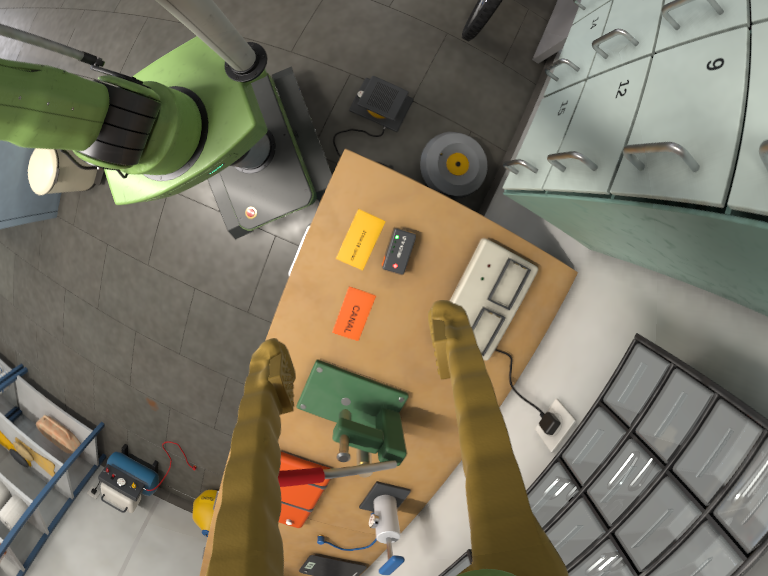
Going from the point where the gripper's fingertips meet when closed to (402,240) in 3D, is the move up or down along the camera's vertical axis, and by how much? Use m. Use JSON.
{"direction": "up", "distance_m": 0.119}

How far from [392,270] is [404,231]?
7.9 cm

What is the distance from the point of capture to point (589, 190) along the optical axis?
1.255 feet

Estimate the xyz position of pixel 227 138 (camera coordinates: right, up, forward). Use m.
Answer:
(-0.306, 0.292, 0.590)

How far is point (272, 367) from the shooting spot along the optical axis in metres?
0.141

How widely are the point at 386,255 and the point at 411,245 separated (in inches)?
2.05

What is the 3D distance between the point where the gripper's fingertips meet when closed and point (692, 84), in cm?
43.2

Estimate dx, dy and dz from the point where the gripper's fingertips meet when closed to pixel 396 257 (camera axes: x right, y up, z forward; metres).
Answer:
(0.036, 0.087, 0.500)

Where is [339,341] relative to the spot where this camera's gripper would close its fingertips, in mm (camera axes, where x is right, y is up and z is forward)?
(-84, -88, 574)

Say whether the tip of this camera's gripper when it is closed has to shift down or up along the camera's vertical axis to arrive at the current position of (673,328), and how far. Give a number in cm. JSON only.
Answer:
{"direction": "down", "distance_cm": 3.9}

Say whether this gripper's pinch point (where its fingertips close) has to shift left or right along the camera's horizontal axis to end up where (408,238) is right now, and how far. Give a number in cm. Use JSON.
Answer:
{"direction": "right", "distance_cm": 5.9}

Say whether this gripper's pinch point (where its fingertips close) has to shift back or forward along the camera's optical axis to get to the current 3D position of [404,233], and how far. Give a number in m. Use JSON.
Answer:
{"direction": "forward", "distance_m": 0.488}

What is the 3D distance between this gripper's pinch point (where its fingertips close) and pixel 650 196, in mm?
328

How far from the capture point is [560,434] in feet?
1.910

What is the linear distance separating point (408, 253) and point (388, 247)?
40mm

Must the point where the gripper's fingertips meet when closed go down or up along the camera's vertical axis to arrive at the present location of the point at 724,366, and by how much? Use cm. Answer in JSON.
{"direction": "down", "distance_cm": 8.4}

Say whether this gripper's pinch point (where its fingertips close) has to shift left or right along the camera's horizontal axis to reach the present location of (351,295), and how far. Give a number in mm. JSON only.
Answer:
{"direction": "left", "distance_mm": 55}

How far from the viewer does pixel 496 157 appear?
4.924ft

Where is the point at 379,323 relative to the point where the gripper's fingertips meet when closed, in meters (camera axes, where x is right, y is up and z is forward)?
(0.002, -0.048, 0.568)

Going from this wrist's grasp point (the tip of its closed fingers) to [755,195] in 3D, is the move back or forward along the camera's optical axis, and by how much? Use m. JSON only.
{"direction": "back", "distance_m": 0.021}
